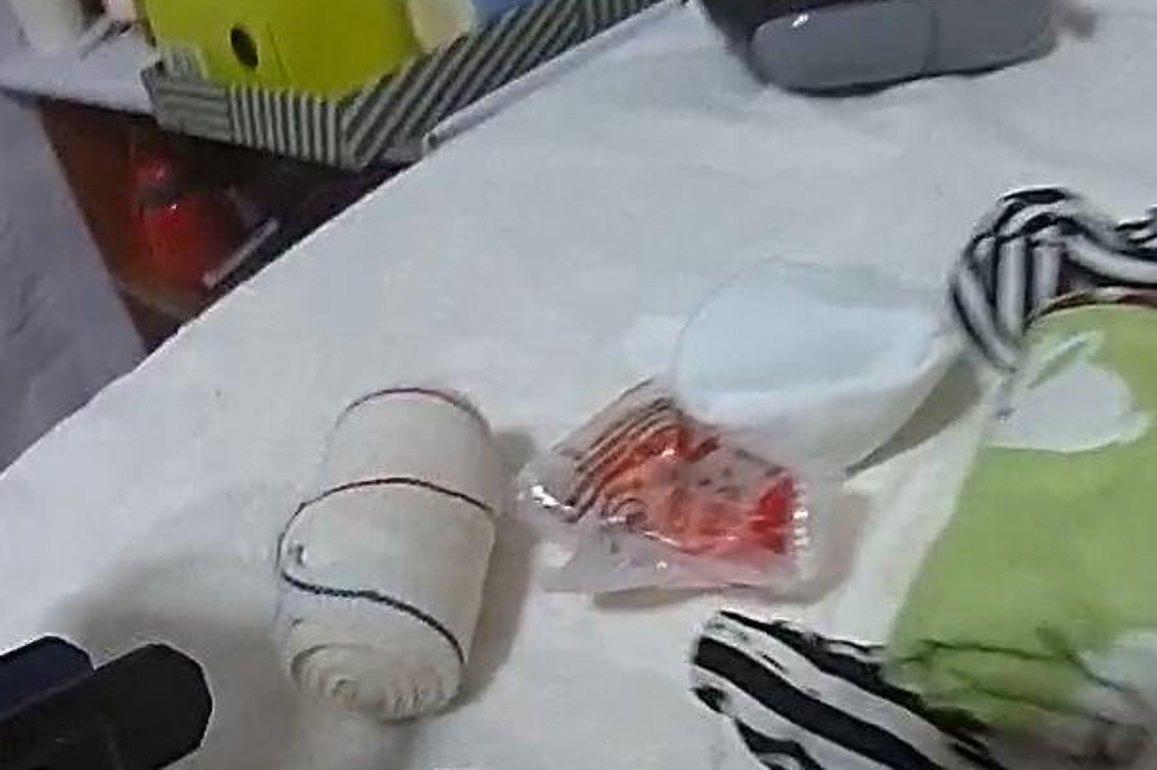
Prompt: Counting pixel columns from the left edge, does the green cloth roll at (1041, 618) come after the middle column?
Response: yes

Prompt: Within the frame, could more equal-width items be lined up side by side to the left of the green cloth roll than to its right?
Response: yes

